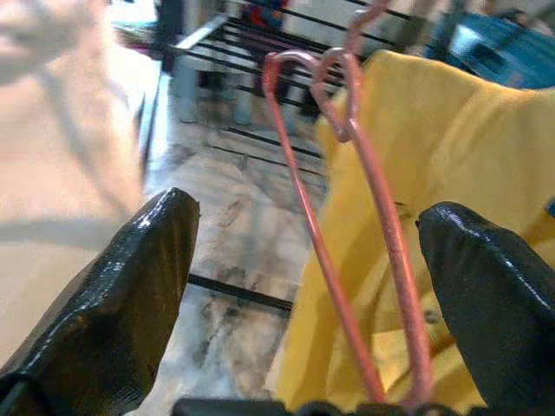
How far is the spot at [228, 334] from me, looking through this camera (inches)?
33.1
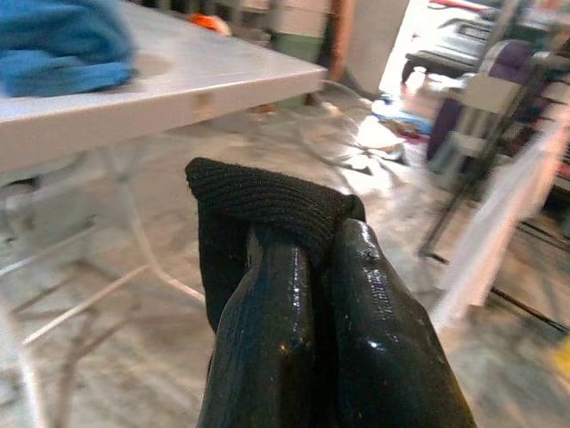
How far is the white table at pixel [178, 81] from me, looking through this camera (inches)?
16.9
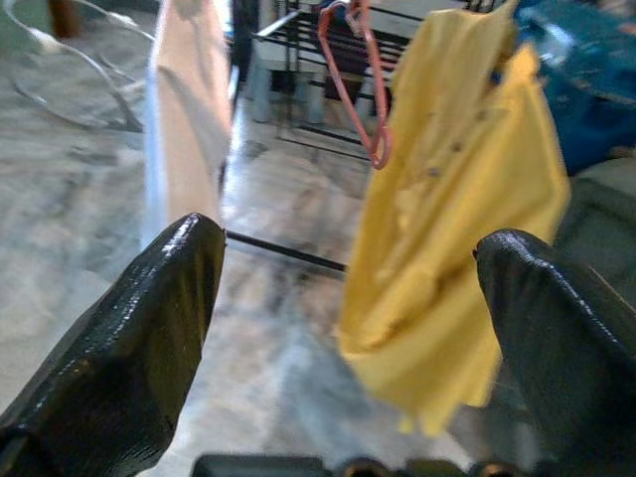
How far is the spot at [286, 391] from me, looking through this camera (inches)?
33.1
